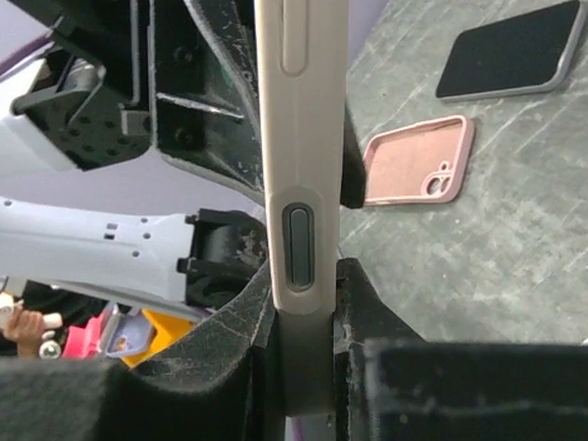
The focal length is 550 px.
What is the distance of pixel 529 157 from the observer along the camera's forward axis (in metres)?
0.374

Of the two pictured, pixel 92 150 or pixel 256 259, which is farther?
pixel 256 259

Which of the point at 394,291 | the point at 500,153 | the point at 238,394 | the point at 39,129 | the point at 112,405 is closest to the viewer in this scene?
the point at 112,405

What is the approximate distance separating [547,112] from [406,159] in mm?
154

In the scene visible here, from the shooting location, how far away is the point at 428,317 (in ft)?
1.359

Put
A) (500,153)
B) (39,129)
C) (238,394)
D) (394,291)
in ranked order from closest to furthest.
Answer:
(238,394) < (39,129) < (500,153) < (394,291)

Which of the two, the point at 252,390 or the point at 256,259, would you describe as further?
the point at 256,259

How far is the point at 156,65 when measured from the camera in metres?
0.200

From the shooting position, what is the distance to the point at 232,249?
47.4 centimetres

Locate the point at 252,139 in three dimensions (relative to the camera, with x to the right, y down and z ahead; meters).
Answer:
(-0.012, -0.025, 0.170)

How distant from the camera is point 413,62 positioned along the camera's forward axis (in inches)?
22.34

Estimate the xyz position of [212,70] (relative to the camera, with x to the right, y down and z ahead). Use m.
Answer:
(-0.029, -0.054, 0.197)

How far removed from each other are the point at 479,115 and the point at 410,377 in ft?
1.443

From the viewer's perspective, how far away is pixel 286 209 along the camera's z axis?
0.297 feet

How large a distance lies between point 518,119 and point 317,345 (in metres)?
0.349

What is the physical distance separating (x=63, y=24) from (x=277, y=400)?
24.2 centimetres

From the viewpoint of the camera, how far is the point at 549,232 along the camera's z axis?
337mm

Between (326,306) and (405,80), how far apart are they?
0.505 meters

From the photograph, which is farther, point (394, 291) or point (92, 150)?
point (394, 291)

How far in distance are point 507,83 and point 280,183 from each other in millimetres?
373

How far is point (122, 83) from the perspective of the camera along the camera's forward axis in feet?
0.962

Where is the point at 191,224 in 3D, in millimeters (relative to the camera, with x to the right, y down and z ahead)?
(-87, 3, 477)

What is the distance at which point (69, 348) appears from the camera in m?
1.418
